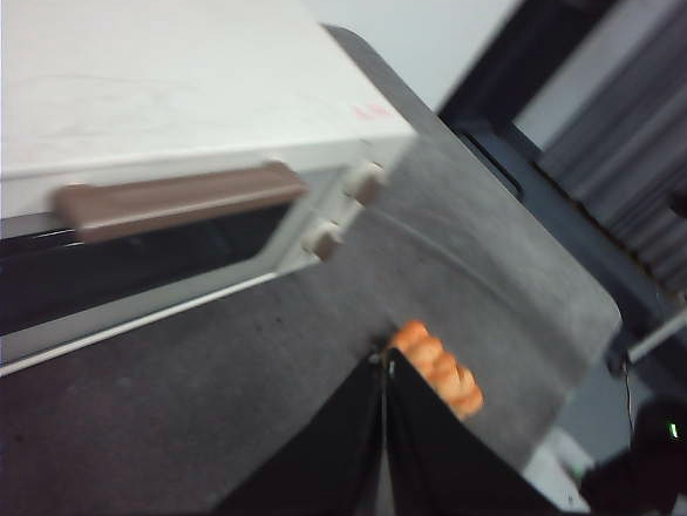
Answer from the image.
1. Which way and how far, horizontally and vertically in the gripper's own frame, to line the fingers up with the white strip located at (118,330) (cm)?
19 centimetres to the left and 12 centimetres down.
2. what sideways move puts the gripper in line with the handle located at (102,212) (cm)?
12 centimetres to the left.
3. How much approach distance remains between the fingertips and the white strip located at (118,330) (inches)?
9 inches.
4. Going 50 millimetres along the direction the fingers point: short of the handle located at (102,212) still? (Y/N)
Y.
